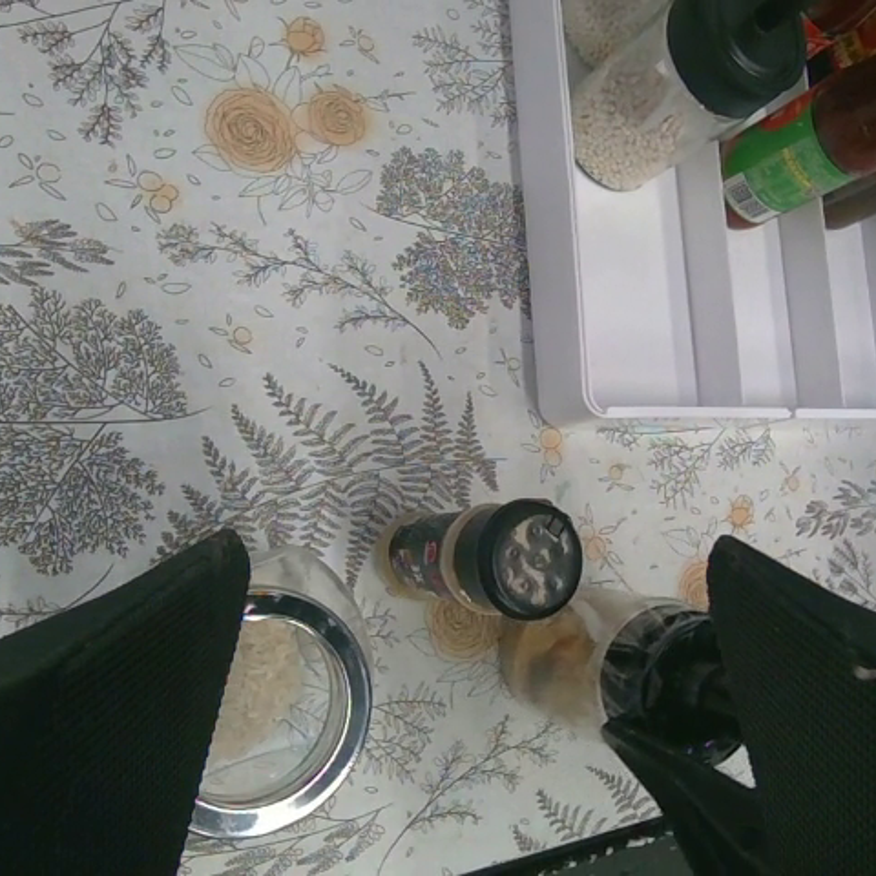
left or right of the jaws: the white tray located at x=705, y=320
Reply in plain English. For the white tray, it's right.
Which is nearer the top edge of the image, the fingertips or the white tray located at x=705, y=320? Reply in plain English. The white tray located at x=705, y=320 is closer to the top edge than the fingertips.
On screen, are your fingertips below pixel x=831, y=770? No.
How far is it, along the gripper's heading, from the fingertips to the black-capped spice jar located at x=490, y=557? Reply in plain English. Approx. 56 mm.
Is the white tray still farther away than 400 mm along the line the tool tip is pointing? No
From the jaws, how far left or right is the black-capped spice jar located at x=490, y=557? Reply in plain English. 2 mm to the right, more or less.
